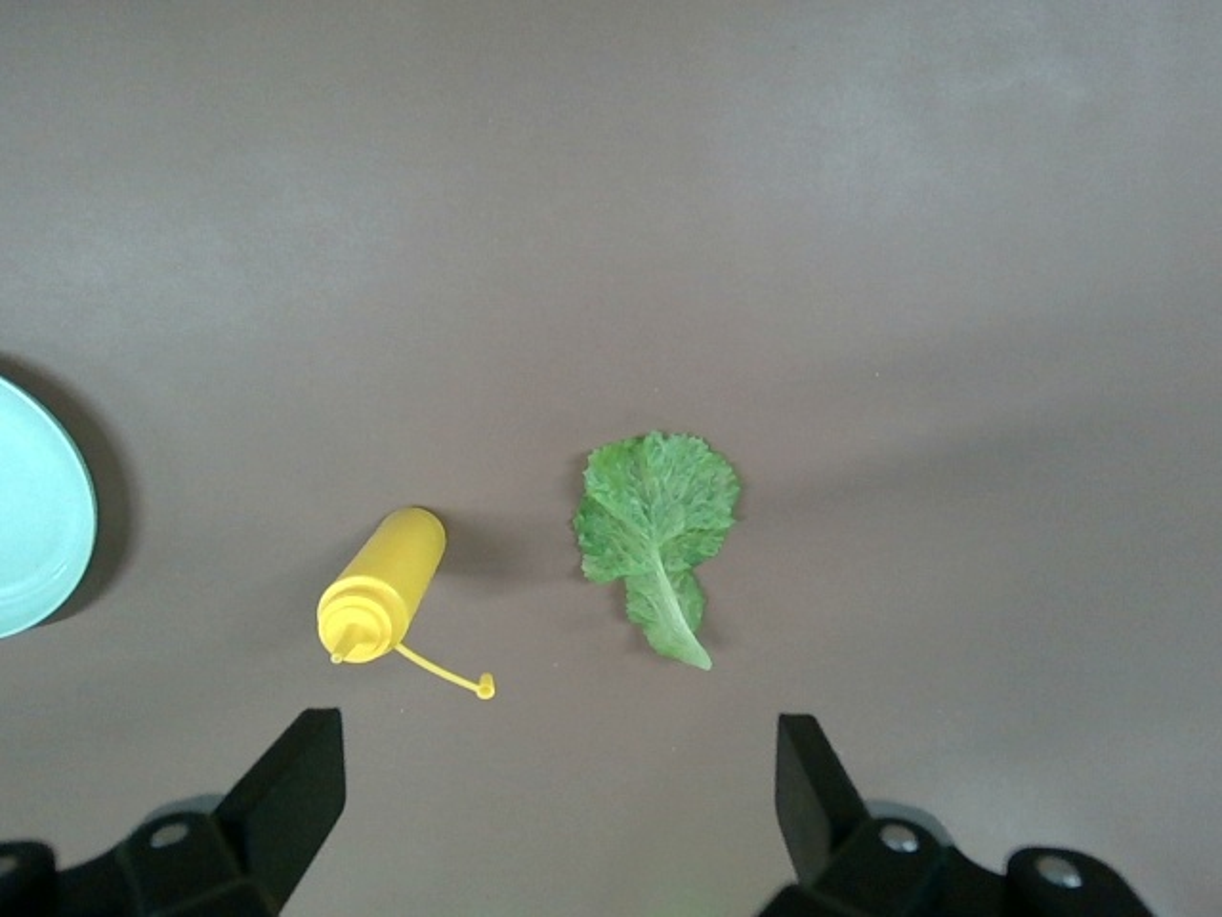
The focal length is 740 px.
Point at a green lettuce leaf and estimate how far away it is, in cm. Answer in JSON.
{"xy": [655, 514], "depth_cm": 51.4}
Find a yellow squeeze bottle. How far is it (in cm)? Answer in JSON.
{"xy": [367, 610], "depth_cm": 37.7}
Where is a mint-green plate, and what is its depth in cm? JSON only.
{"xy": [48, 511], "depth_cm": 49.4}
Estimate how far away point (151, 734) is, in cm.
54.8
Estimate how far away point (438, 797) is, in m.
0.58
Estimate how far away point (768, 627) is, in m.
0.56
